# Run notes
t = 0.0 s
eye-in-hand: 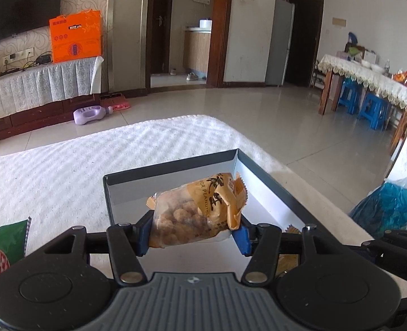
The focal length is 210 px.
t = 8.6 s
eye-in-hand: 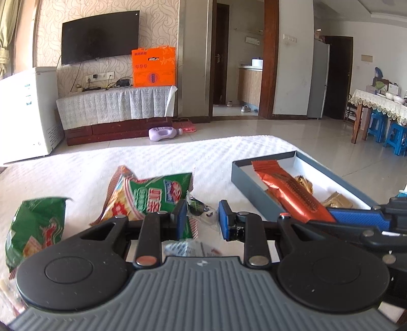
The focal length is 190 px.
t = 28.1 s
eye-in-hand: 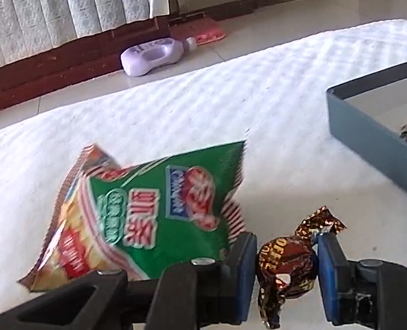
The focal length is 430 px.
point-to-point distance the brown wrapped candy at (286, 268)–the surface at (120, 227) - 0.3ft
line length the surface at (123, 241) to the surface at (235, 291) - 0.4ft
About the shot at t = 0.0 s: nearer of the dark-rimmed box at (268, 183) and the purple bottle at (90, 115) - the dark-rimmed box
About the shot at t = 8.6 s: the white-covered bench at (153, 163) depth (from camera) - 1.4ft
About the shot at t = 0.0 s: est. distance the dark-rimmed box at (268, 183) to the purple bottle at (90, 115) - 5.1ft
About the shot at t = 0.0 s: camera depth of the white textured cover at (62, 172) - 0.9ft
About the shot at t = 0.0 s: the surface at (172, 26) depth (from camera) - 9.4ft
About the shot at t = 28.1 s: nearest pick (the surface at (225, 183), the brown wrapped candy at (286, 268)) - the brown wrapped candy at (286, 268)
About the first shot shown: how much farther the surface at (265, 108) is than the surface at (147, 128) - 5.5ft
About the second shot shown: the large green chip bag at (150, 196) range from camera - 0.7ft
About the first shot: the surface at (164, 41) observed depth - 9.7ft
